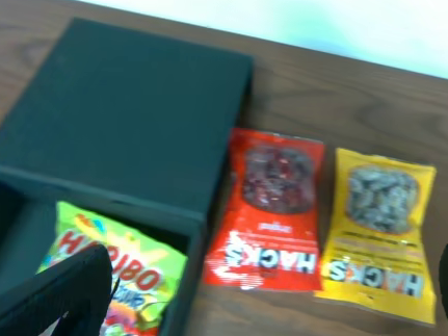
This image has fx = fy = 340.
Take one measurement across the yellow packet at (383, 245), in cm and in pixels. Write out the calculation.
Actual size ~ 16.2 cm
Edge pixels: (374, 309), (397, 160)
Apparent size = sqrt((397 - 374)**2 + (309 - 160)**2) = 151 px
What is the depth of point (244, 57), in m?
0.36
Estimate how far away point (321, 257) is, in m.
0.35
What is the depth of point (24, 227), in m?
0.34
